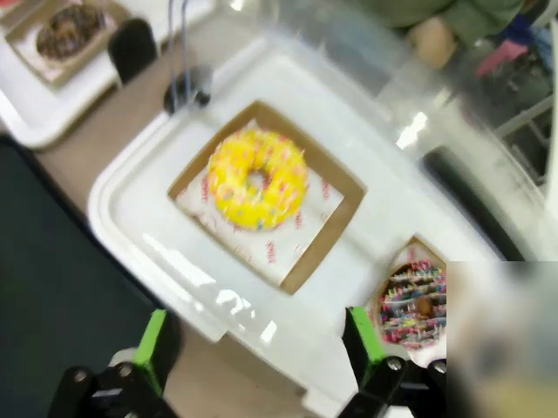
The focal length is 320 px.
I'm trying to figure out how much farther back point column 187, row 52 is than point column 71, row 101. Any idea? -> 0.059 meters.
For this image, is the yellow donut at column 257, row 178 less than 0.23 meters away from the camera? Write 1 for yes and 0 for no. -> 0
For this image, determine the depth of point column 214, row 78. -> 0.307 meters.
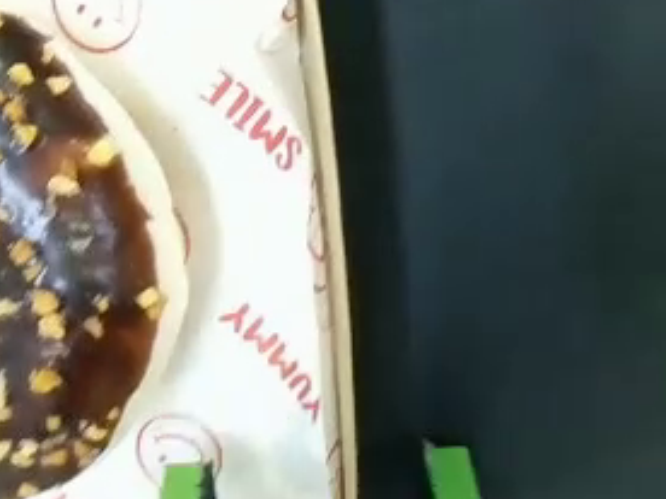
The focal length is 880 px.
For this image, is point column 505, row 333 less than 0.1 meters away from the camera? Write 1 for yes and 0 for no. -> 0
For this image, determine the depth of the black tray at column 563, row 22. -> 0.137 meters.
